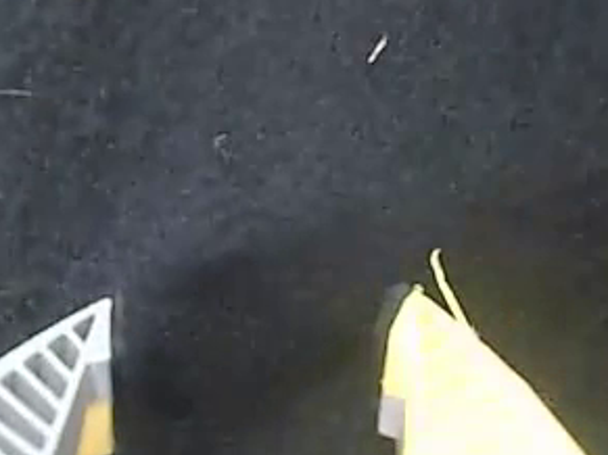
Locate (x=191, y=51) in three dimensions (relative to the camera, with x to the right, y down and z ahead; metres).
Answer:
(-0.015, -0.024, 0.129)

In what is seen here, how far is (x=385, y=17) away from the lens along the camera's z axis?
13.2cm

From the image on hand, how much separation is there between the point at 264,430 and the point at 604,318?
0.05 meters

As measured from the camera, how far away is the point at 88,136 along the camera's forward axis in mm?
127

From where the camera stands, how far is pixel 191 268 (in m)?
0.13

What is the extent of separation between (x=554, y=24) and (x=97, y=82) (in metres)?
0.06

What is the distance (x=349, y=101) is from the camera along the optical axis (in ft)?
0.43

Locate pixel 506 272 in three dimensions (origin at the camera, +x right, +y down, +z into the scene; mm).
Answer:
(28, 6, 137)

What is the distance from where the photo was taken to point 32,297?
127mm

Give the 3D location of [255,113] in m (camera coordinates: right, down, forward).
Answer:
(-0.007, -0.016, 0.131)

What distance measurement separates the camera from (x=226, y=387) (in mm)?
133

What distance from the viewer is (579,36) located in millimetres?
136

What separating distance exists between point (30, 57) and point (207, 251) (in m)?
0.04

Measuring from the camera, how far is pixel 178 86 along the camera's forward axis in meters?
0.13

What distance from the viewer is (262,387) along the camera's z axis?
0.439ft

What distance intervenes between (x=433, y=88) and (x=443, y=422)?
0.05m

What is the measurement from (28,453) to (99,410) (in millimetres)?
16

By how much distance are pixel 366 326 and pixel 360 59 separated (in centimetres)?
3.7
